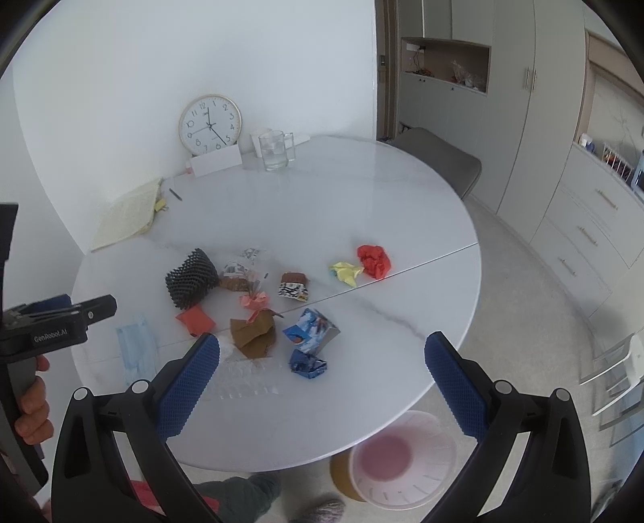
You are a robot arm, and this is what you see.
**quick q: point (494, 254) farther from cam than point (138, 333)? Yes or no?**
Yes.

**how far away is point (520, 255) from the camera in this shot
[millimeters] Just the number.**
1422

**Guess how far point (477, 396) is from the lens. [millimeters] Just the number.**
64

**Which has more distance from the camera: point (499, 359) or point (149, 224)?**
point (499, 359)

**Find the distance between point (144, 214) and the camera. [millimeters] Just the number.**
645

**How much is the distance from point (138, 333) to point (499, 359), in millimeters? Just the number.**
1452

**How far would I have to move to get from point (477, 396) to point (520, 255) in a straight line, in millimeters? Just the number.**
1977

